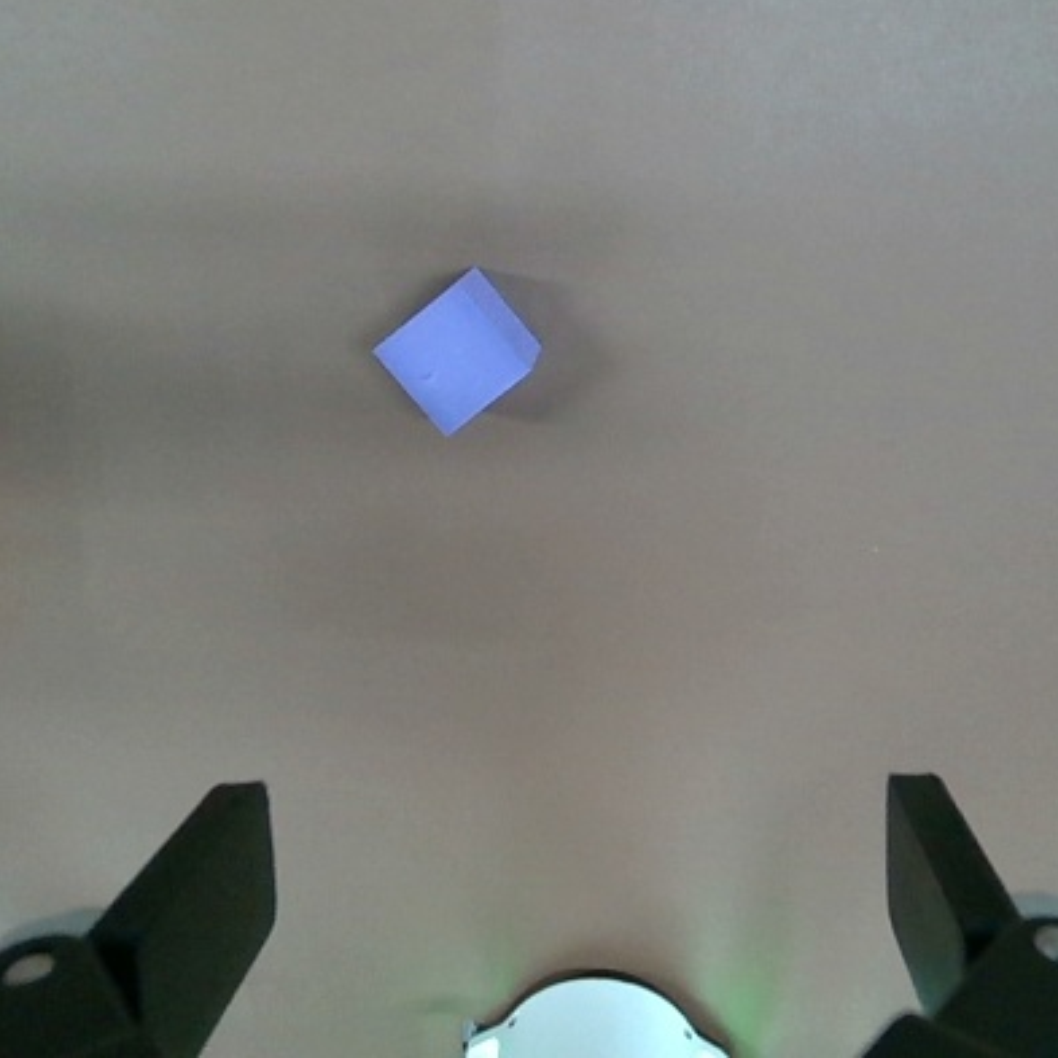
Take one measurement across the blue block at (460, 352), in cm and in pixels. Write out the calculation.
Real size ≈ 5.9 cm
Endpoints: (425, 310), (497, 397)
Apparent size = √((497 - 425)² + (397 - 310)²) = 113 px
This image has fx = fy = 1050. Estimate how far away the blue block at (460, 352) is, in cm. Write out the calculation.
Distance = focal length · real size / apparent size = 1050 · 5.9 / 113 = 54.8 cm
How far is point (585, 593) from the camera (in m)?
0.651
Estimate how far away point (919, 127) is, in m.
0.566
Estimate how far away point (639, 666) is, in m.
0.665
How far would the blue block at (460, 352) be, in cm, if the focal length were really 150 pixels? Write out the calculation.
Distance = focal length · real size / apparent size = 150 · 5.9 / 113 = 7.8 cm
